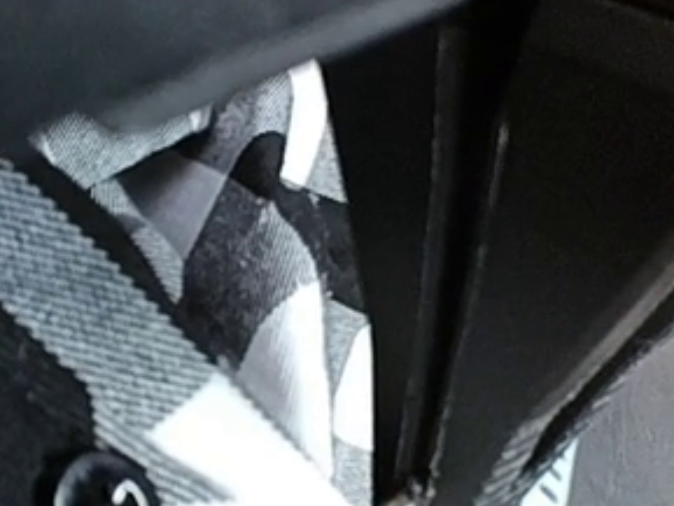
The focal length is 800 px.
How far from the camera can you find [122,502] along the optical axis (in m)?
0.071

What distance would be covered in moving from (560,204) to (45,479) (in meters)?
0.051

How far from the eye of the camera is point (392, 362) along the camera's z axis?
86 mm

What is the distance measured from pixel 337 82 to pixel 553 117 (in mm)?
23

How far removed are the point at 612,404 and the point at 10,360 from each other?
0.386 metres

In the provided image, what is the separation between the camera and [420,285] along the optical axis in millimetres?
77

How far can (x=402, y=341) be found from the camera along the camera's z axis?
0.272 ft

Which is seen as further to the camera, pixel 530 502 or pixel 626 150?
pixel 530 502

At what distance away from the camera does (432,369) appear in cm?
8.3

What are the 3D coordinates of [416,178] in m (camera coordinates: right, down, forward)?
(0.007, -0.007, 0.072)

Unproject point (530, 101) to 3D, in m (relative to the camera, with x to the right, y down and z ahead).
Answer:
(0.015, -0.011, 0.059)

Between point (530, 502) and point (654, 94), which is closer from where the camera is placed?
point (654, 94)

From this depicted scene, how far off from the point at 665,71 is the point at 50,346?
59 mm

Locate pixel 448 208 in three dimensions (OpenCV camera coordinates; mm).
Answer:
(10, -4, 72)

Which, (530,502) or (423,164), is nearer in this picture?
(423,164)

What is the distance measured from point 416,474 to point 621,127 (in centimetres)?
5.3

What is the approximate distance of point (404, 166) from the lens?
7.2cm

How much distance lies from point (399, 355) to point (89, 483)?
0.034m

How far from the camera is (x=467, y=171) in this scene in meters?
0.070

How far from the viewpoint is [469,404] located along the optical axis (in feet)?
0.262

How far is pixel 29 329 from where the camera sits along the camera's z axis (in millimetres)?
73
